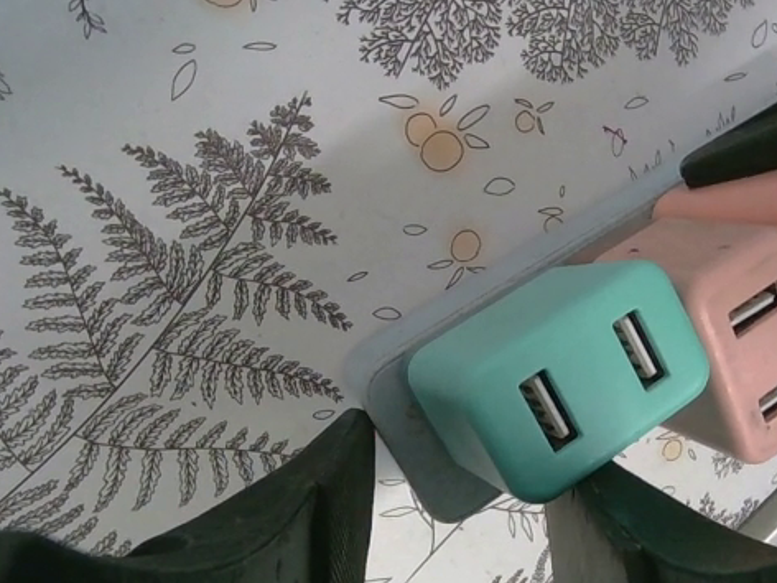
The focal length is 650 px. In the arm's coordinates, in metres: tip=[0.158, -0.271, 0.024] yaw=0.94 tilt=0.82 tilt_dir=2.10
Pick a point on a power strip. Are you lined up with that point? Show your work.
Power strip: at (390, 414)
Going straight down, the gripper lands at: (423, 401)
Gap right in the image ≈ -0.017 m
Gap up in the image ≈ 0.005 m (as if seen from straight overhead; perspective puts the point's pixel below the landing spot)
Image right, in the arm's axes = (cos(yaw), sin(yaw)) = (cos(0.94), sin(0.94)) = (0.590, 0.808)
Image up, in the arm's axes = (-sin(yaw), cos(yaw)) = (-0.808, 0.590)
Move = gap right × image right + gap up × image up = -0.017 × (0.590, 0.808) + 0.005 × (-0.808, 0.590) = (-0.014, -0.011) m
Goal = tip + move = (0.158, -0.271) + (-0.014, -0.011) = (0.144, -0.282) m
Distance to move = √((-0.014)² + (-0.011)²) = 0.018 m
Lined up (within 0.02 m)? 0.018 < 0.02, so yes
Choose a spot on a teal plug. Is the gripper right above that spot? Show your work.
Teal plug: at (563, 376)
Going straight down, the gripper lands at: (423, 401)
Gap right in the image ≈ -0.004 m
Gap up in the image ≈ 0.021 m
Image right, in the arm's axes = (cos(yaw), sin(yaw)) = (cos(0.94), sin(0.94)) = (0.590, 0.808)
Image up, in the arm's axes = (-sin(yaw), cos(yaw)) = (-0.808, 0.590)
Move = gap right × image right + gap up × image up = -0.004 × (0.590, 0.808) + 0.021 × (-0.808, 0.590) = (-0.019, 0.009) m
Goal = tip + move = (0.158, -0.271) + (-0.019, 0.009) = (0.139, -0.262) m
Distance to move = √((-0.019)² + 0.009²) = 0.021 m
Lined up (within 0.02 m)? 0.021 ≥ 0.02, so no
